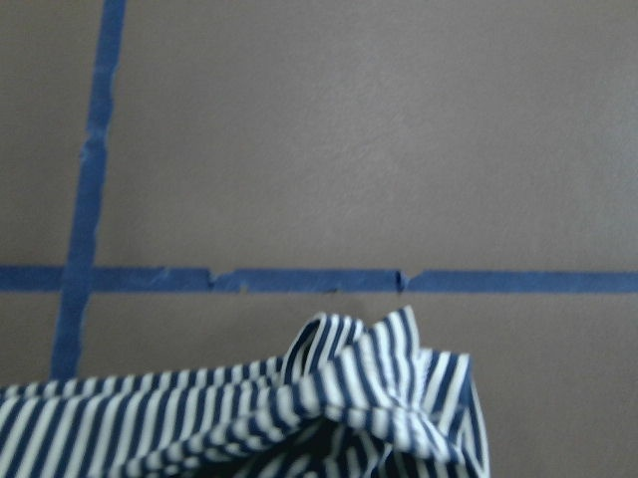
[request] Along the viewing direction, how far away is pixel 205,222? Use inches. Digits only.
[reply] 7.4
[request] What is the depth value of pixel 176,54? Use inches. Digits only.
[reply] 8.3
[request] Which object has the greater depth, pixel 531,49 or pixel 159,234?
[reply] pixel 531,49
